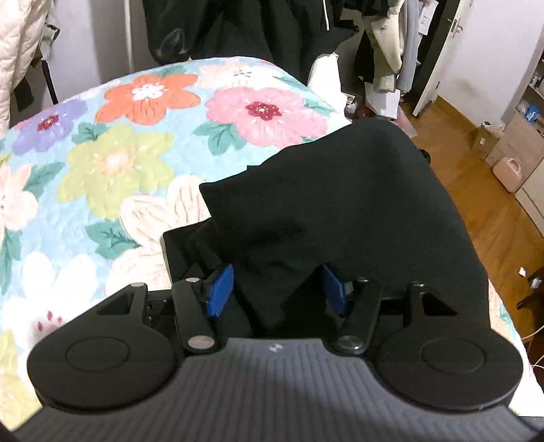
- Which is closer to where the photo was taken from, the flowered bed quilt @ (112,163) or point (407,106)?
- the flowered bed quilt @ (112,163)
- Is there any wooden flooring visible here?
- Yes, a brown wooden floor shows on the right side.
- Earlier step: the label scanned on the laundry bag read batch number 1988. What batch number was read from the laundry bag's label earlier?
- The batch number was 1988.
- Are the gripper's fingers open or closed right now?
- The gripper is open, with a gap between its two fingers.
- Estimate how far from the lens point (440,158) is. (Unit: m)
- 1.43 m
- By how much does the camera's distance to point (464,72) exceed its distance to point (125,220)? (Unit: m)
- 1.34 m
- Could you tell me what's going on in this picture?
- A two-fingered gripper with blue tips is positioned at a piece of black fabric lying on a colourful floral cover, with a wooden floor and other clothing in the background.
